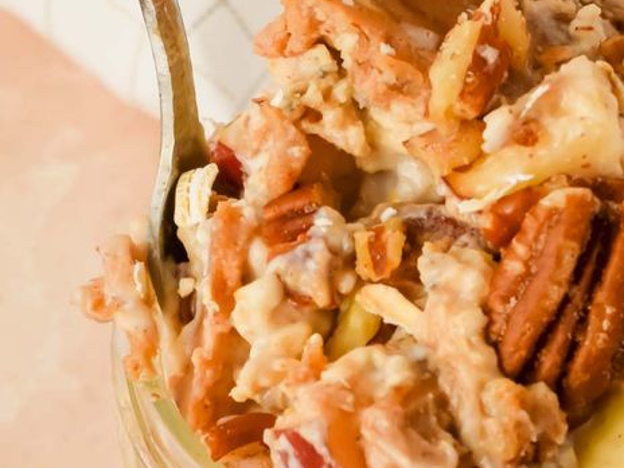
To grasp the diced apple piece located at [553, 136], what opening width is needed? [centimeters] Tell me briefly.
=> Close to 1.1 cm.
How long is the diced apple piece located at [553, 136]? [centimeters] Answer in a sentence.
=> I'd guess 2.2 cm.
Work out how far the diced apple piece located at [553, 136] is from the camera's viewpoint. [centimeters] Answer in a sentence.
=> That's 30.7 cm.
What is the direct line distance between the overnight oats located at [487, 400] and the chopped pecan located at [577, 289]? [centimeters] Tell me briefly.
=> 1.7 cm
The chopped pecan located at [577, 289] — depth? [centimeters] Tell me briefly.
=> 30.3 cm from the camera.
